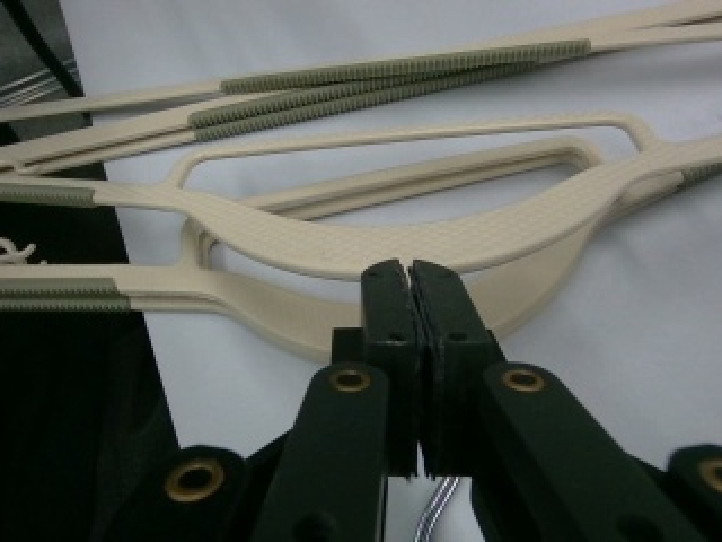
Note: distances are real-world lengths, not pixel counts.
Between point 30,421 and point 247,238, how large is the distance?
0.184 metres

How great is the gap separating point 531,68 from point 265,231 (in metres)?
0.152

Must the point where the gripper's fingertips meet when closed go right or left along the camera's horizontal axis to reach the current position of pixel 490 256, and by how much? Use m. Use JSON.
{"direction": "right", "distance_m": 0.019}

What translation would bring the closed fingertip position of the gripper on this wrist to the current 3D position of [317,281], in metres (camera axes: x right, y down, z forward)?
(-0.024, -0.005, 0.059)

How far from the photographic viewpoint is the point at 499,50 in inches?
7.98

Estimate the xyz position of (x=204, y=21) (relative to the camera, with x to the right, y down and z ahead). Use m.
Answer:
(-0.079, -0.126, 0.247)

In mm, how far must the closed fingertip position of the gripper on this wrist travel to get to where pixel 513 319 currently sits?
55

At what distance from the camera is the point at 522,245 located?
0.106 m

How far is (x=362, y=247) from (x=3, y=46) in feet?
5.053

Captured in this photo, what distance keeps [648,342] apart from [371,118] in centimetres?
13.2

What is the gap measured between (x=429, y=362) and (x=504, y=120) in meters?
0.137

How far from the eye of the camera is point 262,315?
0.520ft

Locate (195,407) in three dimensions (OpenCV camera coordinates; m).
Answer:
(-0.053, 0.043, 0.155)

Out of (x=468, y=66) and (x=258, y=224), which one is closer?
(x=258, y=224)

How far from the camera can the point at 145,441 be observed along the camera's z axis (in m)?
0.237

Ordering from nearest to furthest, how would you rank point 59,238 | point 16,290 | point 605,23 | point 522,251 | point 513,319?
point 522,251 < point 513,319 < point 16,290 < point 59,238 < point 605,23

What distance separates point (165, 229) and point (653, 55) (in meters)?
0.214

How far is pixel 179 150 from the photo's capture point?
8.18 inches

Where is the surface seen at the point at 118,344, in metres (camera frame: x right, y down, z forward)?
(-0.130, 0.039, 0.262)

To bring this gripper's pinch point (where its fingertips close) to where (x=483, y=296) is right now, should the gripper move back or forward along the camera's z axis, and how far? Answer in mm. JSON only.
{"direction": "forward", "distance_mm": 41}

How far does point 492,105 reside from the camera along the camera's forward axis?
0.202 metres

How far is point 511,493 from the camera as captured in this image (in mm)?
61

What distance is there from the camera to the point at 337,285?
170 mm

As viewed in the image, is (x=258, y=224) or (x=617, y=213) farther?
(x=617, y=213)

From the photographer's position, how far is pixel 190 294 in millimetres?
167

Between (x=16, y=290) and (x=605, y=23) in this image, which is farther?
(x=605, y=23)

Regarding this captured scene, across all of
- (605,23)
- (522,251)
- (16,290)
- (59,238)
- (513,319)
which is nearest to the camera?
(522,251)
